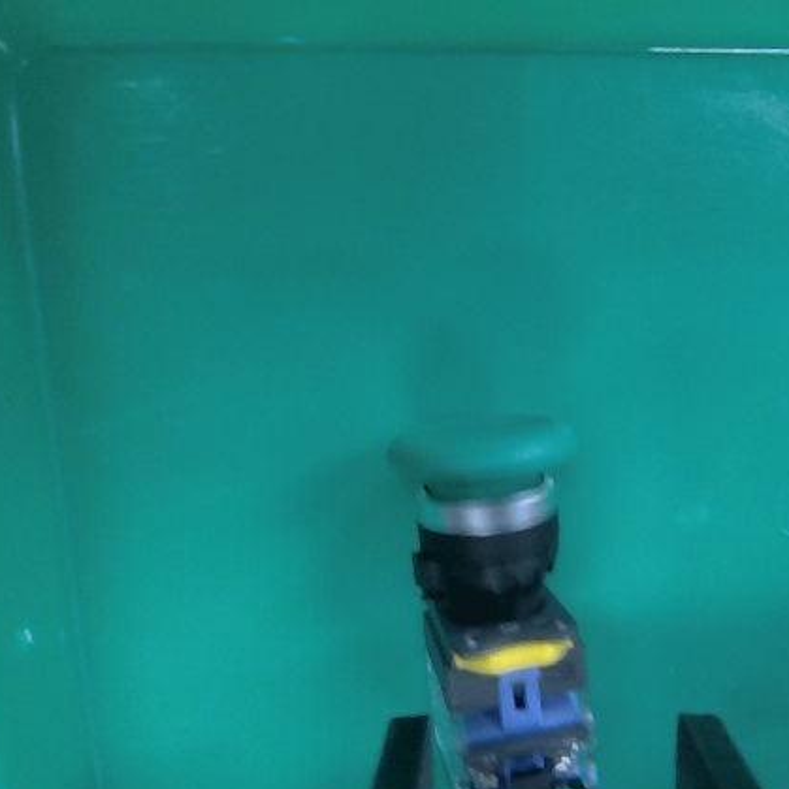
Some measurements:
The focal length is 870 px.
Input: Which vertical direction in the image takes the gripper away from the green tray at (208, 245), down or up?
Output: down
Input: Considering only the image's vertical axis, to reach the green tray at (208, 245), which way does the green-capped button need to move?
Output: up
Input: which direction does the green tray at (208, 245) need to be dragged to reach the green-capped button, right or left?
Output: right
Input: After a forward step of 1.2 centimeters, would the gripper's fingertips sit short of the green-capped button?
Output: yep
Input: Would the fingertips go beyond being level with the green tray at (208, 245) if the gripper moved 2.6 centimeters the way it points?
Output: nope
